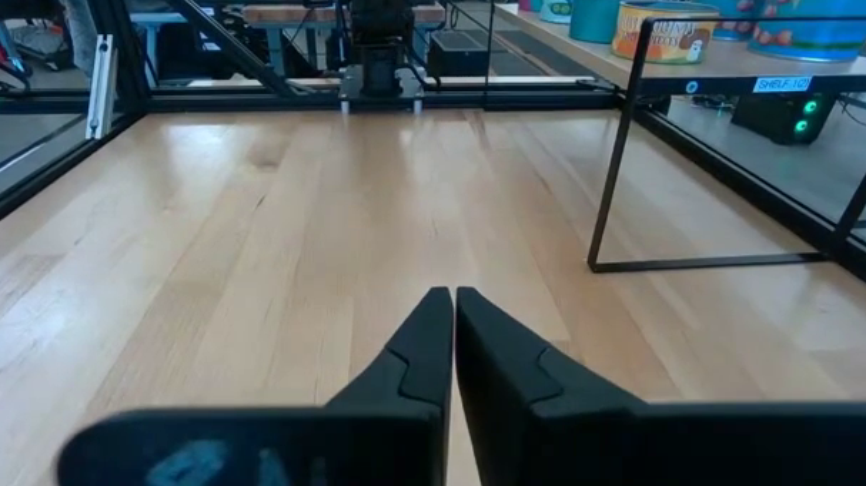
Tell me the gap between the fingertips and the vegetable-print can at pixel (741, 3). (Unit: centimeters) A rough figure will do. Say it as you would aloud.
forty-two centimetres
